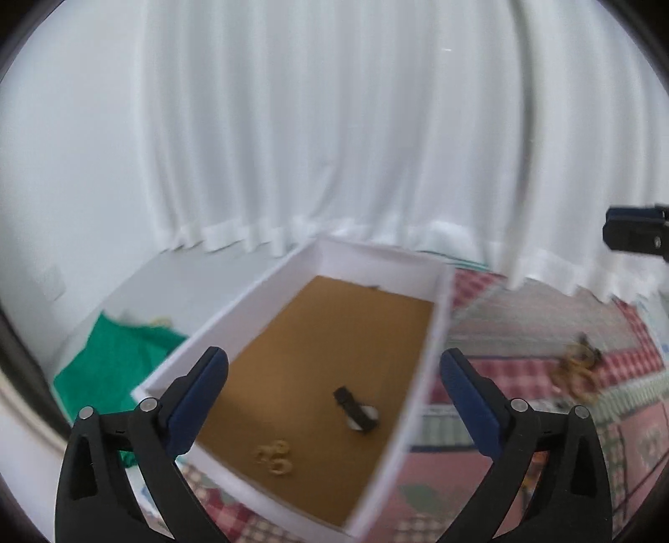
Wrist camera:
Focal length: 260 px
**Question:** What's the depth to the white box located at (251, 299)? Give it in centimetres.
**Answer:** 41.4 centimetres from the camera.

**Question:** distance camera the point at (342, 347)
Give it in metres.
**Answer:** About 0.419 metres from the camera.

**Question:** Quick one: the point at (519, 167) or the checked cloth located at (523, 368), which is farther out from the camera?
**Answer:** The more distant is the point at (519, 167).

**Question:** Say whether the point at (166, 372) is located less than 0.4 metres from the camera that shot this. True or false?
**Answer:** true

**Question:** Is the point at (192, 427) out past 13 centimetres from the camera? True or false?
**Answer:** false

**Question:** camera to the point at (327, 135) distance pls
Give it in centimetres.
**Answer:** Depth: 52.6 centimetres.

